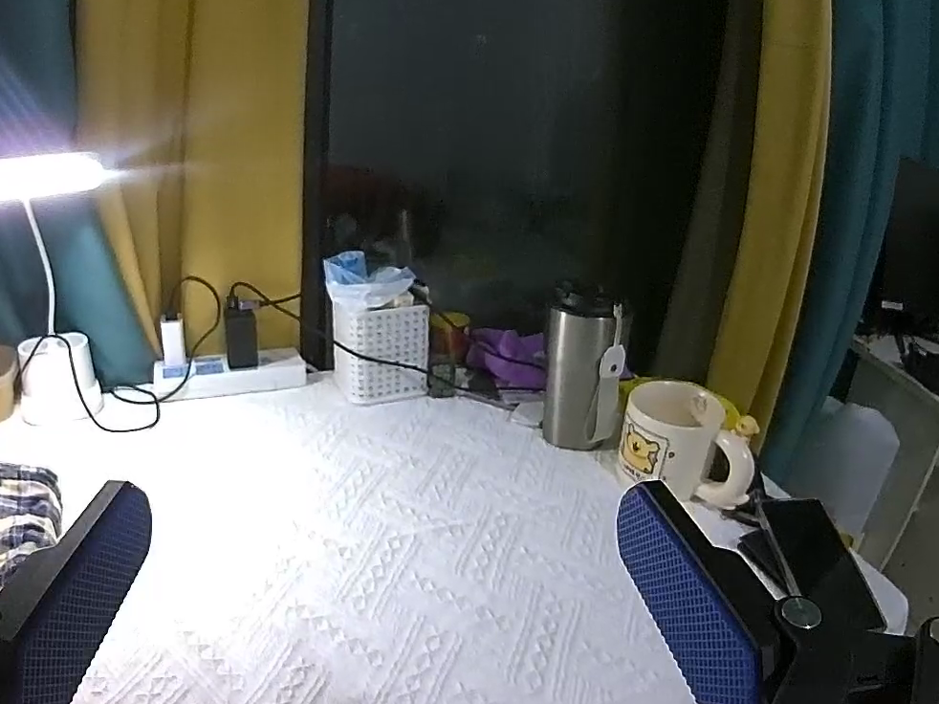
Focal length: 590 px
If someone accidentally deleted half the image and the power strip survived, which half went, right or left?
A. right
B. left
A
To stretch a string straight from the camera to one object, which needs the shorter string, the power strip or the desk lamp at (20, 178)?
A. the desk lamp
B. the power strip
A
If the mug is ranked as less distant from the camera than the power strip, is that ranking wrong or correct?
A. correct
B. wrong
A
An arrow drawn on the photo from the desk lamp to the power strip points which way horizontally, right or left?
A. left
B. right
B
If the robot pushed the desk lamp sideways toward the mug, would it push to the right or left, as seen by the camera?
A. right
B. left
A
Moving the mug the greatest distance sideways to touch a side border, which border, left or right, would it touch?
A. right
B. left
B
